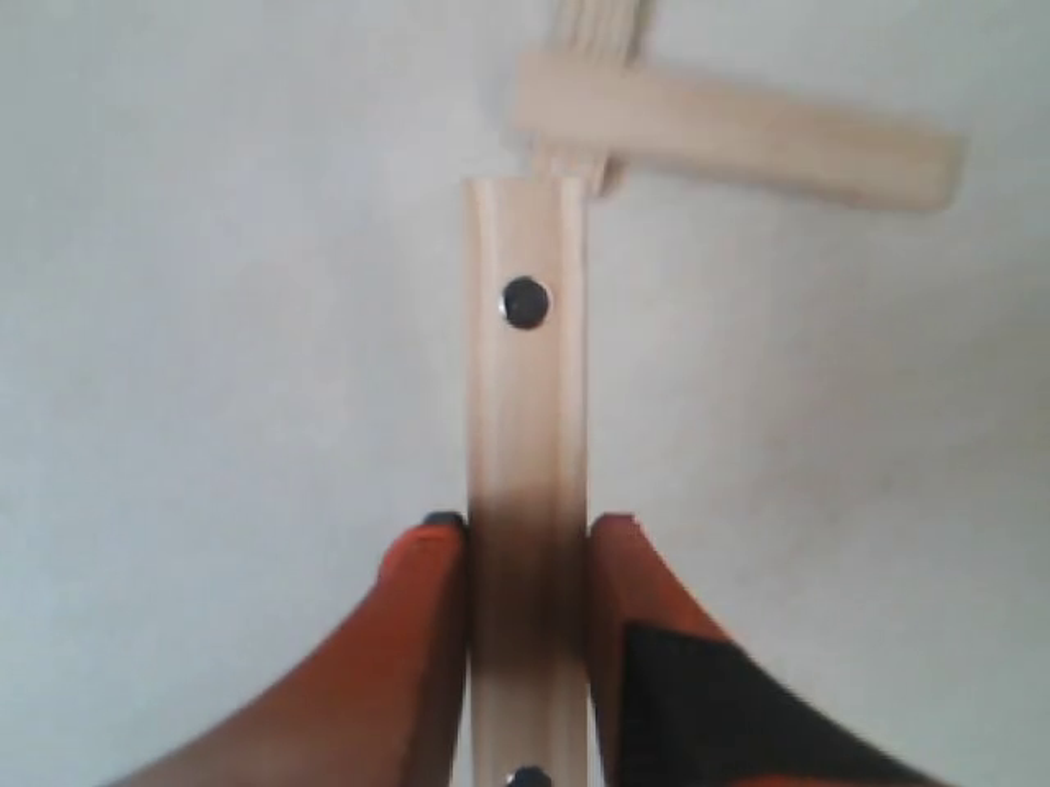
Tell me how long the crosswise stick near (734, 146) is, end to end.
close to 101 mm
how wide the crosswise stick near (734, 146) is?
Best guess: 21 mm.
